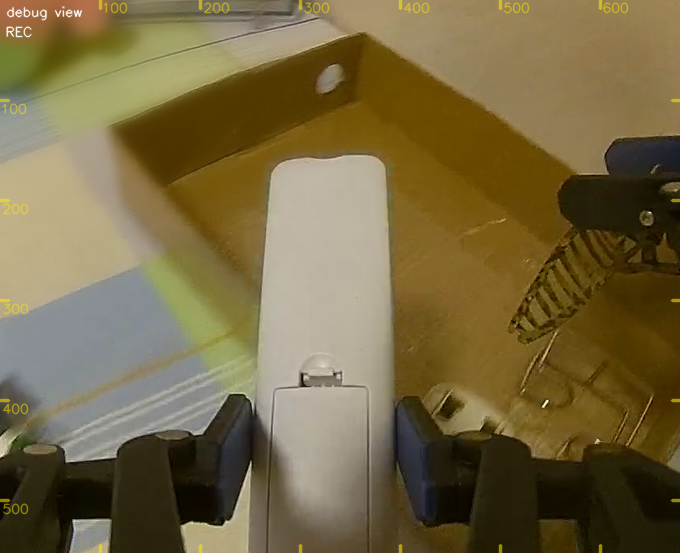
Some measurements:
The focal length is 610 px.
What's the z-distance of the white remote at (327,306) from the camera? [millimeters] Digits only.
166
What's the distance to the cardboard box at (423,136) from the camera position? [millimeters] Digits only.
439
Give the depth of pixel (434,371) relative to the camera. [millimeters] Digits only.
324
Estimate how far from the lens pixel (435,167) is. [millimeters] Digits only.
434
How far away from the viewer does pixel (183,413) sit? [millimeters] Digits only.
295
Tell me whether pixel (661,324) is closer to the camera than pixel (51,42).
Yes.
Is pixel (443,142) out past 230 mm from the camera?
Yes.
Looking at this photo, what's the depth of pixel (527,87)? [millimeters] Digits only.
429
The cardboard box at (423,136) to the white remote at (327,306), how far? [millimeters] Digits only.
302
